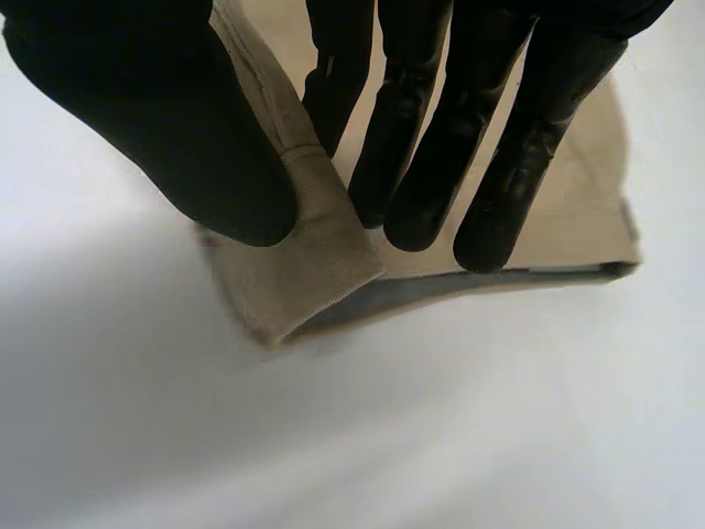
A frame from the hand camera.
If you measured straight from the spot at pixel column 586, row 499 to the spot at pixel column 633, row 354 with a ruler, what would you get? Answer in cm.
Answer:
Around 12.0 centimetres
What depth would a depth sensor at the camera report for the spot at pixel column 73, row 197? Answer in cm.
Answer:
Around 22.6 centimetres
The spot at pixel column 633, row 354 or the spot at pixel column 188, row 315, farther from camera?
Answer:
The spot at pixel column 633, row 354
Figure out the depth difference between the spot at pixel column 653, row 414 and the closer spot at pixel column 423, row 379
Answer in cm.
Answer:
Around 6.3 centimetres
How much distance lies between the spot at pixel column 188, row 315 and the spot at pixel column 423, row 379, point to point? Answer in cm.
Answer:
Around 14.7 centimetres
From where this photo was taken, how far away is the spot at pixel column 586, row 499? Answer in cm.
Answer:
Around 30.1 centimetres
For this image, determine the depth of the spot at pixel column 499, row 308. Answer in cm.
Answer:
Around 31.0 centimetres
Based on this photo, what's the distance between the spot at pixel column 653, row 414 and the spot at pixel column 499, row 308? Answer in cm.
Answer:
Around 16.2 centimetres
